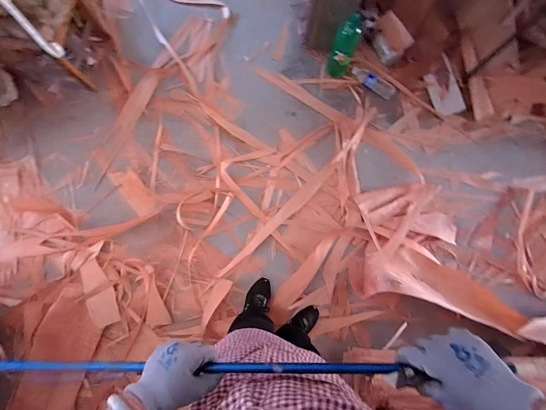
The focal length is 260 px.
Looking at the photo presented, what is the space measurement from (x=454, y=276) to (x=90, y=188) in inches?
67.04

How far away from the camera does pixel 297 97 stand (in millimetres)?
1299

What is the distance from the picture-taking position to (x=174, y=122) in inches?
48.64

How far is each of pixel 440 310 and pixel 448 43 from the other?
1.236 metres

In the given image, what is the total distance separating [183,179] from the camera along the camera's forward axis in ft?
3.957

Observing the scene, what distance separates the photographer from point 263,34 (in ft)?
4.323

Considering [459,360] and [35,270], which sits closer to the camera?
[459,360]

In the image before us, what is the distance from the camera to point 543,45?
1126mm

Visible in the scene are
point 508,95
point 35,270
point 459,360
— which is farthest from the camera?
point 508,95

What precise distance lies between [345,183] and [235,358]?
35.70 inches

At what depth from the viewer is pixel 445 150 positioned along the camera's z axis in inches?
50.62

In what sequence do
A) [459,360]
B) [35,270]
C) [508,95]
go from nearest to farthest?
[459,360] < [35,270] < [508,95]

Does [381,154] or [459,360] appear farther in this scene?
[381,154]

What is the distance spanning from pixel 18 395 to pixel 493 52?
245.4 cm

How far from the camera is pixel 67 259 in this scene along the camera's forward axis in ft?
3.753

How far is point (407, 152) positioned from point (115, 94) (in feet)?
4.701

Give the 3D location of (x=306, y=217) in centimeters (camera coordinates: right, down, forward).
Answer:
(15.6, 5.6, 120.4)

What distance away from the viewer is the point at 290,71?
1.324m

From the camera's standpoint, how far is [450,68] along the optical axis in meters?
1.274

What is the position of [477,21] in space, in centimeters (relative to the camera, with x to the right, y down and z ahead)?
(98.7, -88.2, 126.5)

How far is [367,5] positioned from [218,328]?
1670mm

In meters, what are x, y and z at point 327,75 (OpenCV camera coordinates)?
(0.277, -0.654, 1.320)
